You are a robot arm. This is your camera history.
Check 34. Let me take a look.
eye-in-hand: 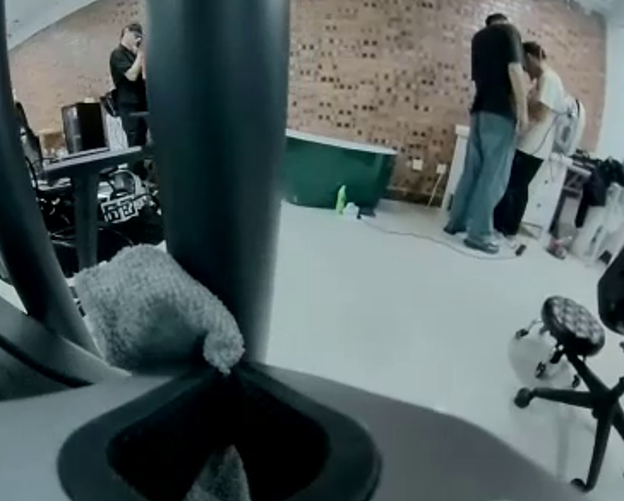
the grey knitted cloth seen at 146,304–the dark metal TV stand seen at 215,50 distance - 0.09 meters.
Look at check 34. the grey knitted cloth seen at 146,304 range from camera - 0.08 meters.
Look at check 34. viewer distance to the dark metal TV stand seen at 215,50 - 0.06 meters.
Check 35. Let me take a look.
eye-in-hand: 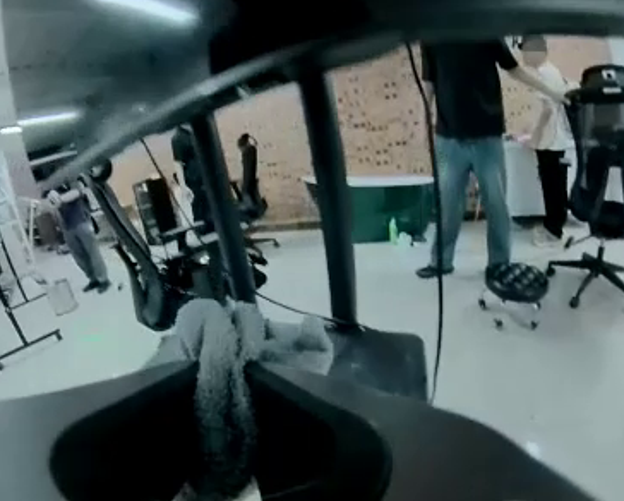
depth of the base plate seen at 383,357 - 0.39 meters.
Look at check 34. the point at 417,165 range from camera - 2.57 meters.
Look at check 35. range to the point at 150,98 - 0.24 meters.
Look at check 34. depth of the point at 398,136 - 2.46 meters.
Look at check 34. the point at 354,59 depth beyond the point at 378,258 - 0.46 meters.
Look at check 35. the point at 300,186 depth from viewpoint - 3.09 meters.
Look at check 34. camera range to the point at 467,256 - 1.83 meters.
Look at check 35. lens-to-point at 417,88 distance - 2.44 meters.
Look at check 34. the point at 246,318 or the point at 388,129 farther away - The point at 388,129.
